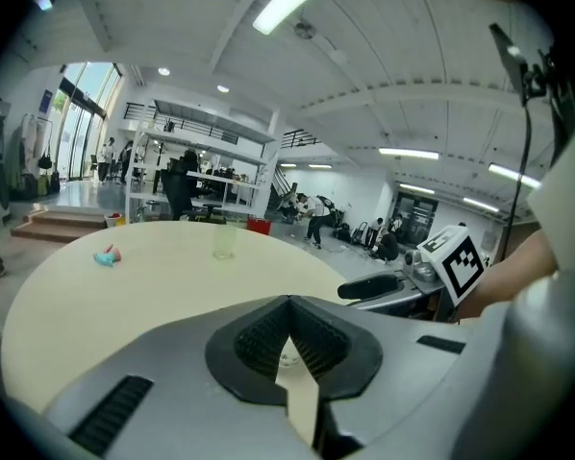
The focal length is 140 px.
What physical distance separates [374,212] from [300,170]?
330.2 cm

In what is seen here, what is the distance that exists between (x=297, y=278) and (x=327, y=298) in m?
0.119

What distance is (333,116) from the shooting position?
2.417 metres

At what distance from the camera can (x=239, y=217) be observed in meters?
2.370

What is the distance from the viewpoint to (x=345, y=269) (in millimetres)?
2532

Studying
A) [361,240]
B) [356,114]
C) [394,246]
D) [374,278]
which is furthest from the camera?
[361,240]

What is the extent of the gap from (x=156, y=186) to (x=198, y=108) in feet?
6.539

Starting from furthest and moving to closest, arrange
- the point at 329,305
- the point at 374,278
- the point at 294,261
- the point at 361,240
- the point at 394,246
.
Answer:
the point at 361,240, the point at 394,246, the point at 294,261, the point at 374,278, the point at 329,305

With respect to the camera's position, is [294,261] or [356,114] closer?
[294,261]

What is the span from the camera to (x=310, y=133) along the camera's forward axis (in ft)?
9.574

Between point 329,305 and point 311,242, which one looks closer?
point 329,305

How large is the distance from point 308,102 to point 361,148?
2.061m

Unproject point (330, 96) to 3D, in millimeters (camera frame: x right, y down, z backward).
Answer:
(718, -2210, -1833)

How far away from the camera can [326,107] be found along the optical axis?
2.018 m

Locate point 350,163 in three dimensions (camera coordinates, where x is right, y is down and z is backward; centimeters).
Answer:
(222.7, -233.5, -462.6)

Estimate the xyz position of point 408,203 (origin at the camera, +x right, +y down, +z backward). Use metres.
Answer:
(4.688, -1.024, -4.662)

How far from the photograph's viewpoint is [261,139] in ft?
7.069

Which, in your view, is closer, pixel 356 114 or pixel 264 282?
pixel 264 282

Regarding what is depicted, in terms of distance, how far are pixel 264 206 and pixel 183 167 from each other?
1.502 metres

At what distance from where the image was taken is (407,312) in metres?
0.127

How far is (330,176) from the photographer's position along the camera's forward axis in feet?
16.635

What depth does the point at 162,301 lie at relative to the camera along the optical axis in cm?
22.4

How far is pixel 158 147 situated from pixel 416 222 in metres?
7.893
